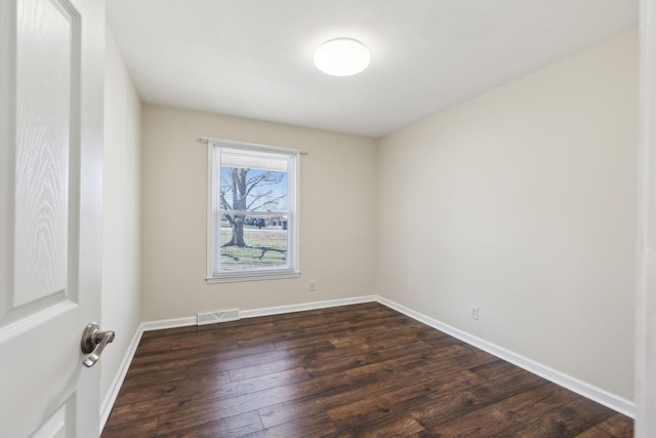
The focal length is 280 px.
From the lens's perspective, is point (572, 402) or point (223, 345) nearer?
point (572, 402)

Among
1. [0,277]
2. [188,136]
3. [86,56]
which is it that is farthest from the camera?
[188,136]

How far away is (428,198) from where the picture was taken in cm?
338

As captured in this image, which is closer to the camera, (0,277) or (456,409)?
(0,277)

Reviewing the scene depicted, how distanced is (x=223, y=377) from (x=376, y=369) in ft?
3.99

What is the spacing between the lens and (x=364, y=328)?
3.17m

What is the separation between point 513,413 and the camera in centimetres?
180

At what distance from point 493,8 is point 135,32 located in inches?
91.6

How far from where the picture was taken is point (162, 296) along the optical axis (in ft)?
10.2

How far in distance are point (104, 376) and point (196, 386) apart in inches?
22.9

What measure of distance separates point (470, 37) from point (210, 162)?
2810mm

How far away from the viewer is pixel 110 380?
6.13 feet

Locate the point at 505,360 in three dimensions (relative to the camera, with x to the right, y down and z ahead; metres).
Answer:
(1.58, 1.25, 2.46)

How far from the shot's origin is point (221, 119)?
11.0ft

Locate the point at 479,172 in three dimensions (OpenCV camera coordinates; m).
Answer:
(1.51, -0.46, 2.78)

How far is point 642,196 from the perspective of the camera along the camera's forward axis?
0.39 meters

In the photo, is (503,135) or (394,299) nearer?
(503,135)

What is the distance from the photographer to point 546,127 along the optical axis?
2252mm

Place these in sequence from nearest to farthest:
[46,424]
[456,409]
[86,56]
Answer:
1. [46,424]
2. [86,56]
3. [456,409]

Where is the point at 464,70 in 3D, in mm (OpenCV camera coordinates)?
(1151, -1250, 2338)

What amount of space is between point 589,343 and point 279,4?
3.08 m

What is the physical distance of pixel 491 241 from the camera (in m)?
2.66

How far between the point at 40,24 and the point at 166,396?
2.18m
